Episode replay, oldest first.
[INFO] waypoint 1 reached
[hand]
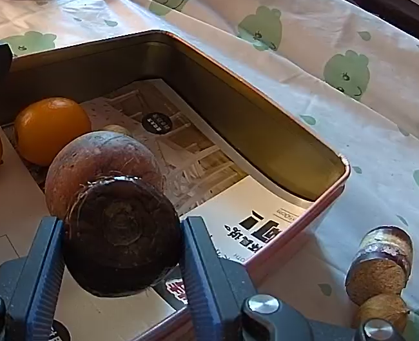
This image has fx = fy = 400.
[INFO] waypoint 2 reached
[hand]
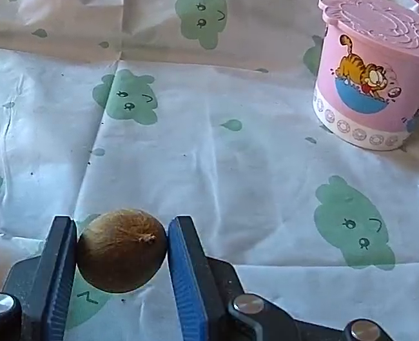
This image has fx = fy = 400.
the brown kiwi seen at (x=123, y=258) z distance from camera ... 11.3 cm
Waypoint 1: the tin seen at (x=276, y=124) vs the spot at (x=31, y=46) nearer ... The tin seen at (x=276, y=124)
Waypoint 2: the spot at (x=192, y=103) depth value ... 27.2 cm
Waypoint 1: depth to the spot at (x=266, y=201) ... 21.6 cm
